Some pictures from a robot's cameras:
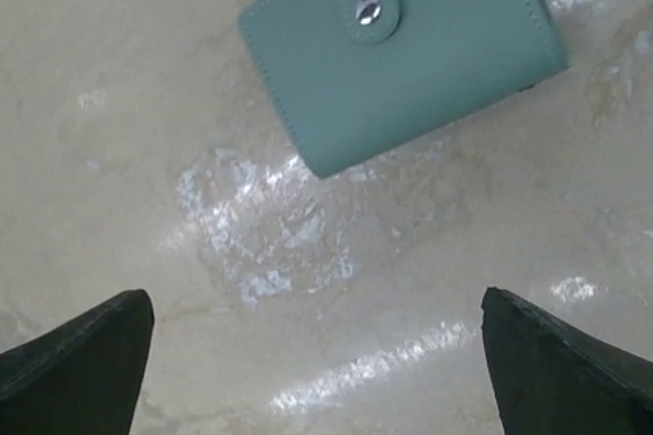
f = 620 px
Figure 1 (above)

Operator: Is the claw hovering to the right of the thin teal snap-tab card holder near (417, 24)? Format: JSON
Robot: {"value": false}
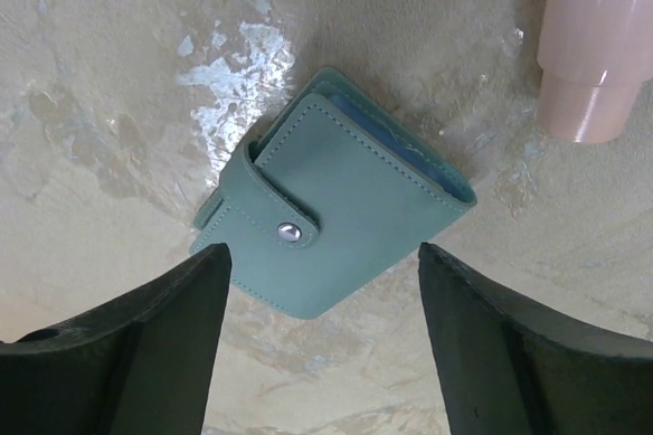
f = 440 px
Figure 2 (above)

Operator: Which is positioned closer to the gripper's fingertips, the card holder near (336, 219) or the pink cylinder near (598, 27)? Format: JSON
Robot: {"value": "card holder"}
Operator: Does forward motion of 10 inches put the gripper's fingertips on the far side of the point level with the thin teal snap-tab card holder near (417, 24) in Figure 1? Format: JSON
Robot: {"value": true}
